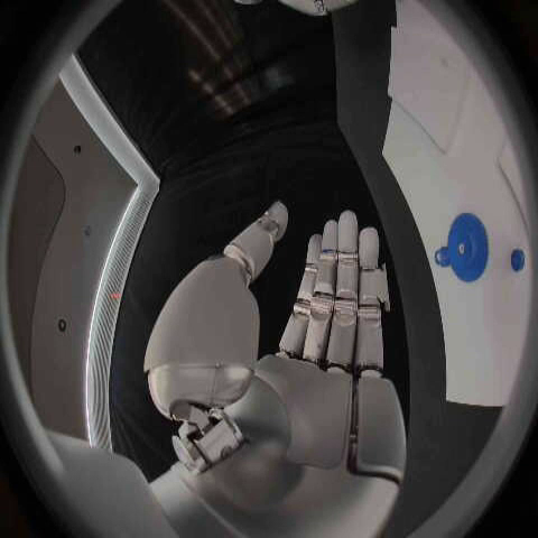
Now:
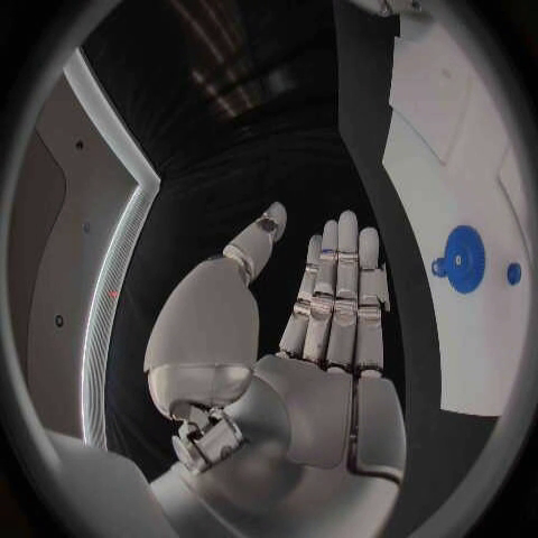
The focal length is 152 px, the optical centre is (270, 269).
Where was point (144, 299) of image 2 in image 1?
[145, 300]
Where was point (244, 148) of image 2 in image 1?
[243, 146]
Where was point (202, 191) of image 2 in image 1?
[201, 190]
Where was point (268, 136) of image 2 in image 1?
[267, 132]
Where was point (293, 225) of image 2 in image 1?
[293, 224]
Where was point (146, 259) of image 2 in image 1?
[147, 260]
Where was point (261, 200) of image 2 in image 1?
[262, 199]
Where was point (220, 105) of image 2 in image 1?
[217, 103]
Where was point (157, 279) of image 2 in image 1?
[158, 280]
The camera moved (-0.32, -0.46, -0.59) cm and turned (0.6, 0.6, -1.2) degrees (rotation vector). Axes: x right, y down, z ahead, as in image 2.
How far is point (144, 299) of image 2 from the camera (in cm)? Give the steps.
Same point in image 1: (145, 300)
Lens distortion: too large to triangulate
Depth by eye ≈ 84.0 cm
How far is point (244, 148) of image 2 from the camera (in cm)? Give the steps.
Same point in image 1: (243, 146)
Lens distortion: too large to triangulate
Depth by eye ≈ 103.6 cm
